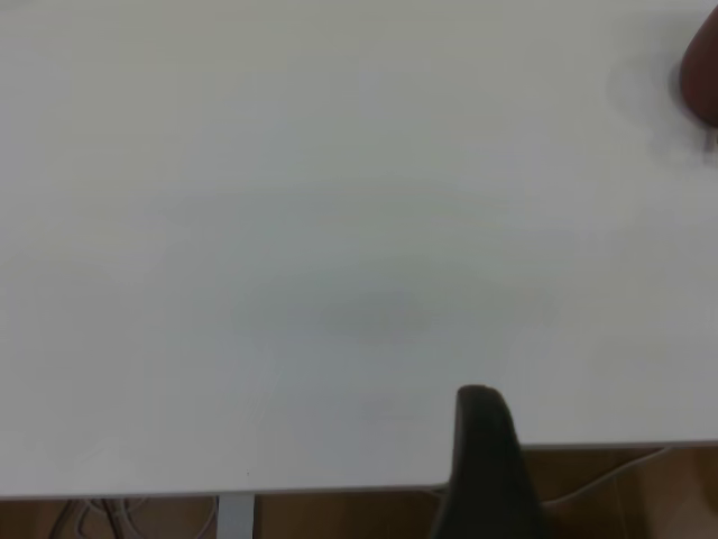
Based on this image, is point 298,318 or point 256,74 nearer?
point 298,318

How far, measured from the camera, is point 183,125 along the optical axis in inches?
22.33

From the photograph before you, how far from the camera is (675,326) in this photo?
0.495m

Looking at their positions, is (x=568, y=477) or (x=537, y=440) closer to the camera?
(x=537, y=440)

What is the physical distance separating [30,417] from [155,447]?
0.090 m

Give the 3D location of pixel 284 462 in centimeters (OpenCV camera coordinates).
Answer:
(-5.5, 12.3, 46.0)

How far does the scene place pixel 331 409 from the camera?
47.3cm

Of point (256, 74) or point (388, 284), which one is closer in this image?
point (388, 284)

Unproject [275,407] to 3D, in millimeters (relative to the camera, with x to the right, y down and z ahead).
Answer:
(-63, 89, 474)

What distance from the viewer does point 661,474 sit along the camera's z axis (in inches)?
50.12

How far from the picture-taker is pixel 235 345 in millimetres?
492

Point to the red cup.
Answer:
(705,73)

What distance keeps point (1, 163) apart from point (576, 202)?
45.5 centimetres

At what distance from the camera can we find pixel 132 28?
0.608 meters

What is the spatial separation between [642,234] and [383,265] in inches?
7.79

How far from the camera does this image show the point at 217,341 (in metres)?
0.493

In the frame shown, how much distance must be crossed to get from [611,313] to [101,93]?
0.445 metres

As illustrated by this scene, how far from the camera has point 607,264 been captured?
515 mm
